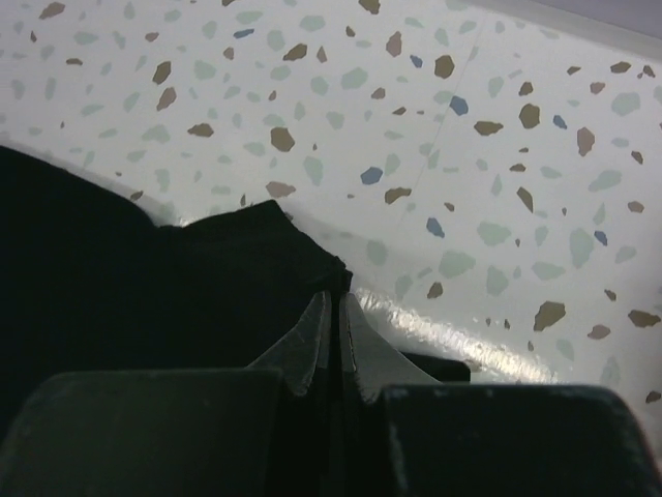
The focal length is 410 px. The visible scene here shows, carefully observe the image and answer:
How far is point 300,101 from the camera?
29.9 centimetres

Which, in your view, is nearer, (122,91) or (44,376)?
(44,376)

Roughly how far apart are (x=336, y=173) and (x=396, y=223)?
55 mm

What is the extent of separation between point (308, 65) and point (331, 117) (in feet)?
0.15

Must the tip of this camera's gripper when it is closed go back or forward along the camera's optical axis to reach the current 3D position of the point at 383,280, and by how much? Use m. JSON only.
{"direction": "forward", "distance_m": 0.123}

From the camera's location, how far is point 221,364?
0.26m

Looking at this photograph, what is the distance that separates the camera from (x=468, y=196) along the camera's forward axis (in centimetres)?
27.8

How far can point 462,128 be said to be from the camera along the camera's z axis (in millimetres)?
286

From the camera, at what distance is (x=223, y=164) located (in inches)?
11.59

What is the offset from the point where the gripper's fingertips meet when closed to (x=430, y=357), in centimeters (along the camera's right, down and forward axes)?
(6.0, 4.8, 11.1)

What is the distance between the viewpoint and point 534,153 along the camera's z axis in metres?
0.28

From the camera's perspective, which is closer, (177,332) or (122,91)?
(177,332)

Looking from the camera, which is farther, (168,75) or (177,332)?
(168,75)

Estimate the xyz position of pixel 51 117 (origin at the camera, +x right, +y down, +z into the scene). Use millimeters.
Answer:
(-223, -106, 311)

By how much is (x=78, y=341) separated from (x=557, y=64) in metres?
0.39

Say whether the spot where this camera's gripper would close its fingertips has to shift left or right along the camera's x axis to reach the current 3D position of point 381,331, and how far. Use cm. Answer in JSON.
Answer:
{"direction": "right", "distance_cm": 2.9}

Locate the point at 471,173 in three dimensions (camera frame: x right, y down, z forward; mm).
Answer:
(91, -56, 280)

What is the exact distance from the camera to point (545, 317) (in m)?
0.26

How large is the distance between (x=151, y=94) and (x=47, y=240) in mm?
131

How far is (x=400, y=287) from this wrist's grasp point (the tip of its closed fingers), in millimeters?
128

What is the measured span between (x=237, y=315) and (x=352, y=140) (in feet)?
0.48

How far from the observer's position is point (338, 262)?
10.47 inches

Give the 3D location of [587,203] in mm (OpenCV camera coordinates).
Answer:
(167, -35, 271)

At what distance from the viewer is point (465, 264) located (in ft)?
0.89

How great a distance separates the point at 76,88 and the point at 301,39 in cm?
18.0
